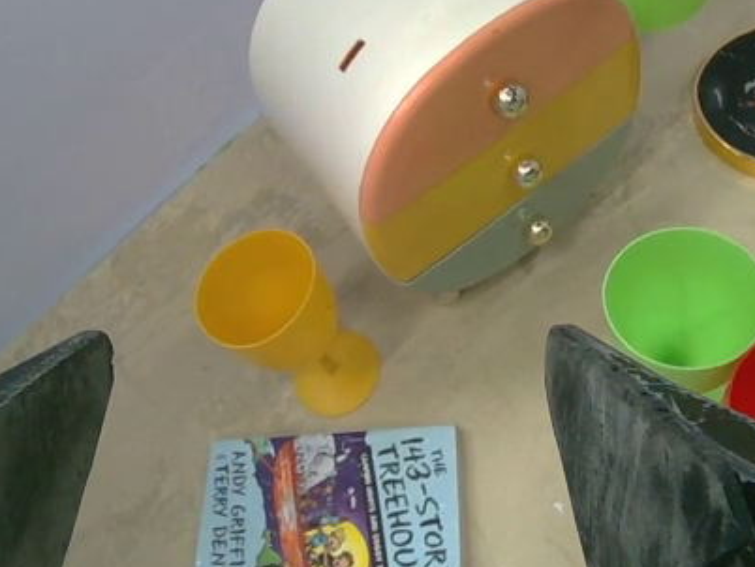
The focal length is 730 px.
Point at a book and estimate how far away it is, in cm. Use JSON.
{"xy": [325, 526], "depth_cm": 52.5}
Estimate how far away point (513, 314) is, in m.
0.589
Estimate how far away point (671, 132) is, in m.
0.629
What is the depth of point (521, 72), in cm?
43.7
